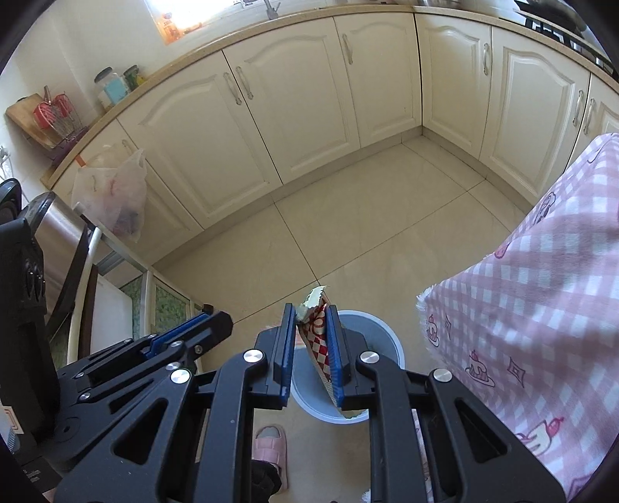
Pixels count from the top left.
From the viewpoint of this photo, the hanging plastic bag at [112, 194] is 0.591 meters away.
From the viewpoint of this photo, the spot at pixel [163, 130] is 0.659 meters away.
From the viewpoint of this photo, the pink slipper at [271, 445] is 0.528 meters away.
From the viewpoint of this photo, the spot at pixel [237, 219] is 1.122 meters away.
From the viewpoint of this photo, the spot at pixel [178, 72] is 0.531 meters away.
From the viewpoint of this photo, the spot at pixel [346, 230] is 0.957 meters away.
